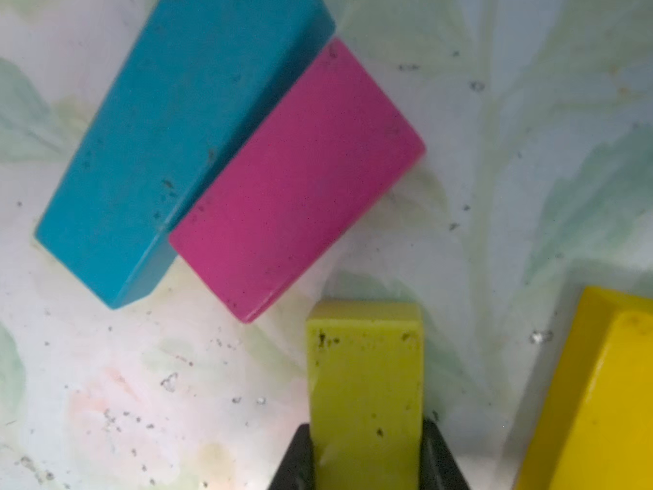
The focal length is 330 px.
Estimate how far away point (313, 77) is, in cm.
6.6
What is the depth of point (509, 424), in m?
0.090
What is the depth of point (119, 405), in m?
0.113
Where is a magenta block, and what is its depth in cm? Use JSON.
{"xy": [335, 145], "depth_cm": 6.9}
